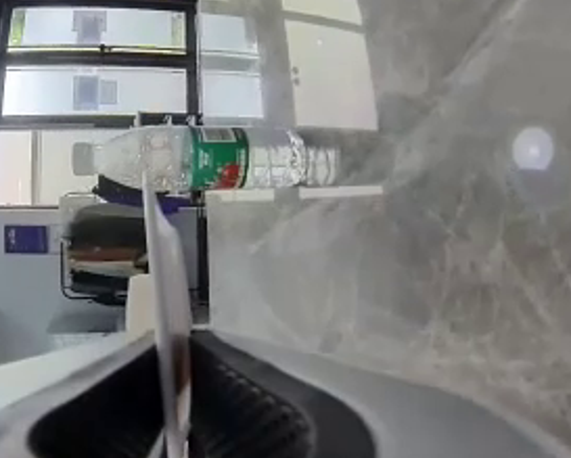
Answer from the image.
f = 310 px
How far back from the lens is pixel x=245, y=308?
0.5 m
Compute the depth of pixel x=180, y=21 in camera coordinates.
3.3 m
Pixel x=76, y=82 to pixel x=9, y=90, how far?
0.8 m
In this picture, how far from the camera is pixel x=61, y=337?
2.4 m
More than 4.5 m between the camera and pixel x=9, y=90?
no
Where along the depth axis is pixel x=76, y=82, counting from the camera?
2.8 m
